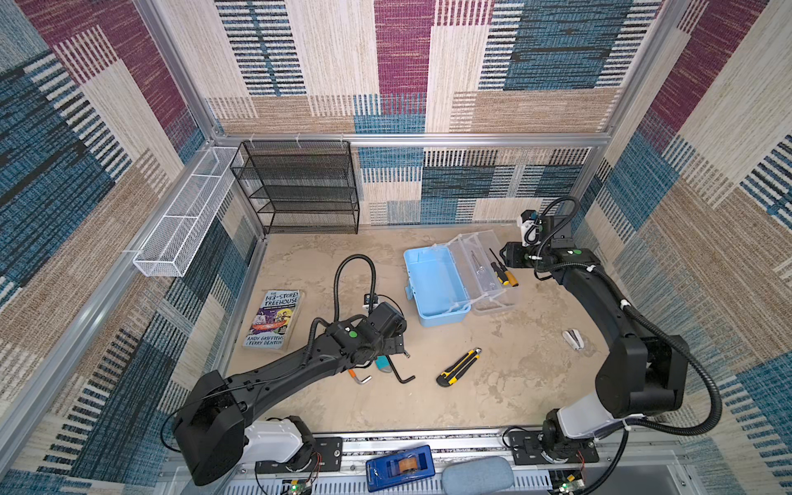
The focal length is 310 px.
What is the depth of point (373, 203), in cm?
119.3
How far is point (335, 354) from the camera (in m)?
0.54
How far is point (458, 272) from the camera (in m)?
1.00
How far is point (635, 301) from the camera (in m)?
0.89
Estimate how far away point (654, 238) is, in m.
0.81
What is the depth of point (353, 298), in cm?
104.0
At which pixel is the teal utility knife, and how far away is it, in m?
(382, 363), 0.885 m
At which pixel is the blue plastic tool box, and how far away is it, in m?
(436, 283), 1.065 m
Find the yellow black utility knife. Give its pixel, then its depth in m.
(449, 377), 0.854 m
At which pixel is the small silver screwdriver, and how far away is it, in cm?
(480, 269), 95.1 cm
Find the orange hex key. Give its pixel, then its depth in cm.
(352, 372), 87.2 cm
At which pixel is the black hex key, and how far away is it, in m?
(411, 378), 0.865 m
